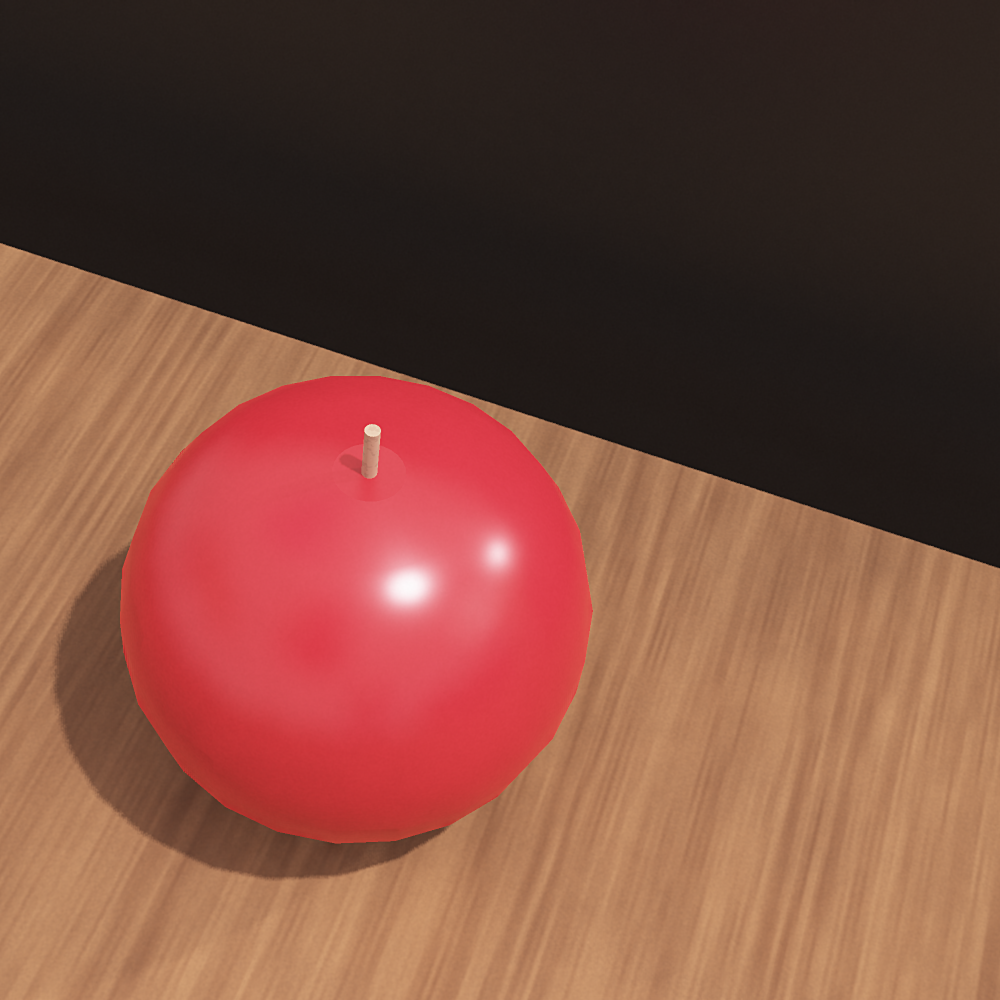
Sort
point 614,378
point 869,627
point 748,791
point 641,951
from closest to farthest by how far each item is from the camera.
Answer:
1. point 641,951
2. point 748,791
3. point 869,627
4. point 614,378

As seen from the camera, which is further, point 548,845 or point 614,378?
point 614,378

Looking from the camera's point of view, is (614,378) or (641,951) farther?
(614,378)

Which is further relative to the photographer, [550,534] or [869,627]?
[869,627]

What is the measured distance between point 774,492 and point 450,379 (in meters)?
0.088

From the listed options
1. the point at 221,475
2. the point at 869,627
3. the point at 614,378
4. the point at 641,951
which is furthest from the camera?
the point at 614,378

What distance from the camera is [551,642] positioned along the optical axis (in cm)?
27.0

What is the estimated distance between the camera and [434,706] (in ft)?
0.845

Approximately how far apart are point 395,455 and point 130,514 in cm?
10.0

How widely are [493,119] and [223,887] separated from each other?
0.173m

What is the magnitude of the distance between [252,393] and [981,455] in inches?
6.67

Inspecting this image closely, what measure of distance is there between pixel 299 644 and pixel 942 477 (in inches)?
8.03

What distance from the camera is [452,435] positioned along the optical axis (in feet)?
0.896

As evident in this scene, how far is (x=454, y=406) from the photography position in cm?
28.2

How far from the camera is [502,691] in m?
0.263

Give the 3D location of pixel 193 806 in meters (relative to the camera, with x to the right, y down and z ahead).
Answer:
(-0.056, 0.056, 0.307)

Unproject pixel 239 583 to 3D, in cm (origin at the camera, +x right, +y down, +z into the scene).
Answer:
(-4.0, 1.3, 25.6)

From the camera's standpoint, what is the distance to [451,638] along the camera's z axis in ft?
0.843

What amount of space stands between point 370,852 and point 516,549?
0.073 meters

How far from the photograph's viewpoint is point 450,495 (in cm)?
26.4

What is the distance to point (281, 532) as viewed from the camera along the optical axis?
0.844 ft

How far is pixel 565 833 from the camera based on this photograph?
312mm

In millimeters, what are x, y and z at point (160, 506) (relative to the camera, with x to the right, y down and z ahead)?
(-55, 1, 272)
